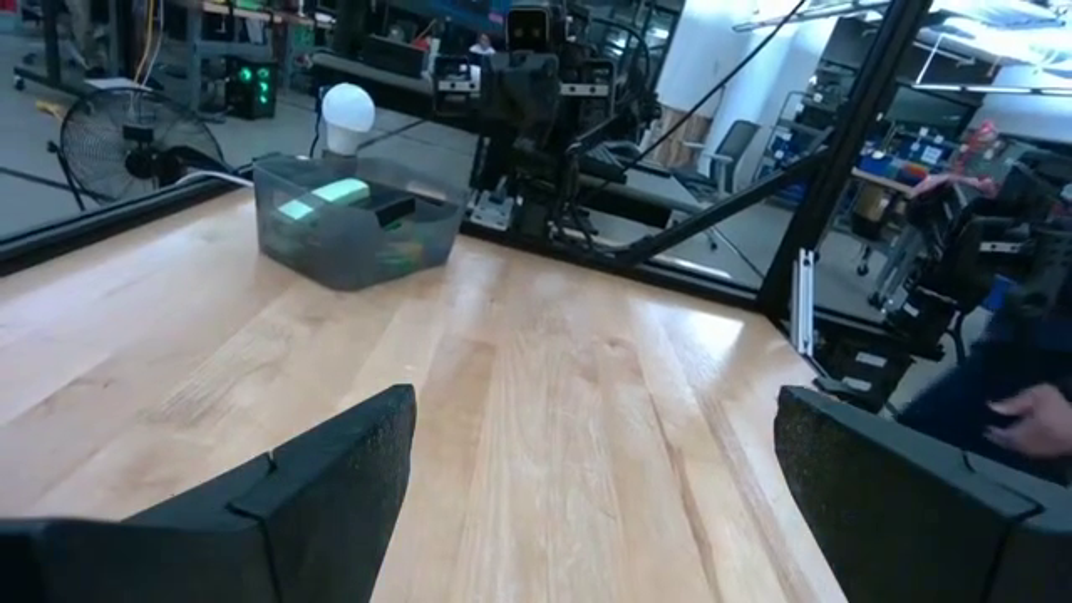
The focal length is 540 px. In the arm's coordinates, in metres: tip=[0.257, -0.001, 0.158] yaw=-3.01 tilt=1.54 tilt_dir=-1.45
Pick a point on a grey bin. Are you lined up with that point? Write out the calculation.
Grey bin: pixel (355, 243)
Going straight down, the gripper lands: below the picture
Offset right in the picture ≈ -0.150 m
Offset up in the picture ≈ 0.370 m
Picture right, in the arm's axes = (cos(yaw), sin(yaw)) = (cos(-3.01), sin(-3.01)) = (-0.991, -0.131)
Picture up, in the arm's axes = (-sin(yaw), cos(yaw)) = (0.131, -0.991)
Move = offset right · picture right + offset up · picture up = -0.150 · (-0.991, -0.131) + 0.370 · (0.131, -0.991) = (0.197, -0.347) m
Target = tip + move = (0.257, -0.001) + (0.197, -0.347) = (0.454, -0.348) m
Distance to move = √(0.197² + (-0.347)²) = 0.399 m
Lined up (within 0.02 m)? 0.399 ≥ 0.02, so no
